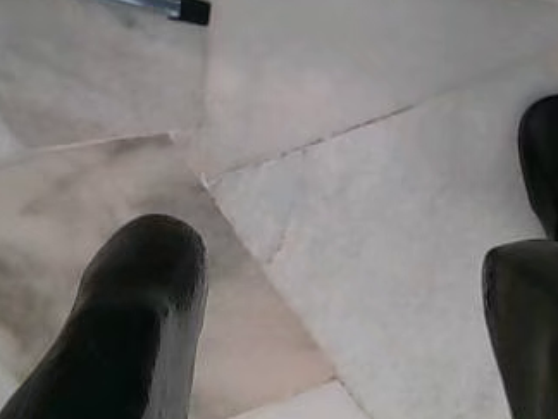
Query: In this picture, how far from the camera is the spot at pixel (489, 112)? No need to be exact.
Result: 62 cm.
Query: In this picture, how far from the camera is the spot at pixel (427, 187)? No need to be exact.
Result: 64 cm.
Query: In this picture, how far from the camera is the spot at pixel (38, 249)? No need to be exact.
Result: 73 cm.
Query: In this picture, how far from the camera is the spot at pixel (390, 299)? No need to be exact.
Result: 65 cm.
